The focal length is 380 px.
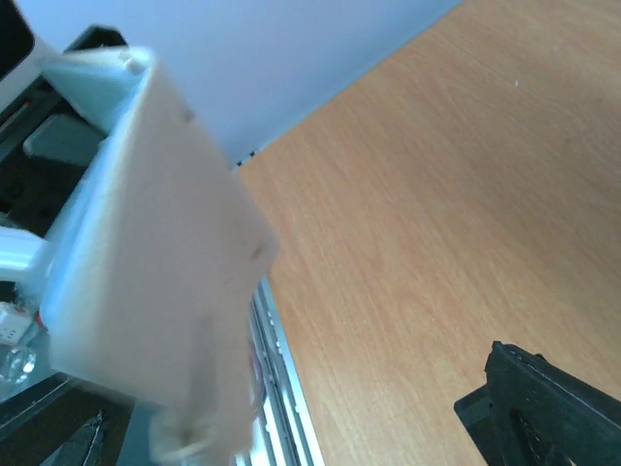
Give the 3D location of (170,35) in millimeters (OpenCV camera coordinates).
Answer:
(-199, -282, 548)

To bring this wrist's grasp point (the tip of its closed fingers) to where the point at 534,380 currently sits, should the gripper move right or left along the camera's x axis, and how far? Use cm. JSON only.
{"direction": "right", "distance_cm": 4.4}

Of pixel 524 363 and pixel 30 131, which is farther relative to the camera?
pixel 30 131

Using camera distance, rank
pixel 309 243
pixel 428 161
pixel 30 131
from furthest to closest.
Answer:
pixel 309 243 > pixel 428 161 > pixel 30 131

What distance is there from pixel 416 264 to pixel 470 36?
1.152 feet

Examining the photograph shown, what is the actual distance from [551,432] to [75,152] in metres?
0.174

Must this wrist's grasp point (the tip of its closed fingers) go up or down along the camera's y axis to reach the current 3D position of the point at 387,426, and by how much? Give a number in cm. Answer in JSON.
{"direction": "down", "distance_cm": 14.8}

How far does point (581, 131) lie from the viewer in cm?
38.8

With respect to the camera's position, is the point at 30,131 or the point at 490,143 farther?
the point at 490,143

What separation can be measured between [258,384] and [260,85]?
1.547 ft

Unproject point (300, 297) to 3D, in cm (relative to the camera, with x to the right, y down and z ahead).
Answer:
(-0.9, 8.2, 46.9)

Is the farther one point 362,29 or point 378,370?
point 362,29

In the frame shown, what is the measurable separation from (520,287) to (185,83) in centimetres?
54.8

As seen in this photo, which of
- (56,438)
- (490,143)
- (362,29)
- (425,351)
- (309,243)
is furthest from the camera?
(362,29)

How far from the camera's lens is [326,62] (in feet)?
2.129

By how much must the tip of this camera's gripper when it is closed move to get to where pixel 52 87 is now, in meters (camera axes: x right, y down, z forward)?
(-0.106, -0.093, 0.061)

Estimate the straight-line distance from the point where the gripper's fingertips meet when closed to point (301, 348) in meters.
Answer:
0.354

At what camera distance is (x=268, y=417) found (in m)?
0.415

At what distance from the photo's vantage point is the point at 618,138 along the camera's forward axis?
367 mm

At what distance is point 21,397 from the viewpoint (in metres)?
0.065

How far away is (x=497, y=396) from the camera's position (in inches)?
3.50

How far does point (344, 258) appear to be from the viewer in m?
0.462

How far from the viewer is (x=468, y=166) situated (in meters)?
0.436

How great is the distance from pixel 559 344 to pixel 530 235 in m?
0.104

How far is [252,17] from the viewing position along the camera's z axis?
1.851 feet

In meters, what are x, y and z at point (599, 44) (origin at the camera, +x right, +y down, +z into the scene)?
(0.328, -0.210, 0.426)

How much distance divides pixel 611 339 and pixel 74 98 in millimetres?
390
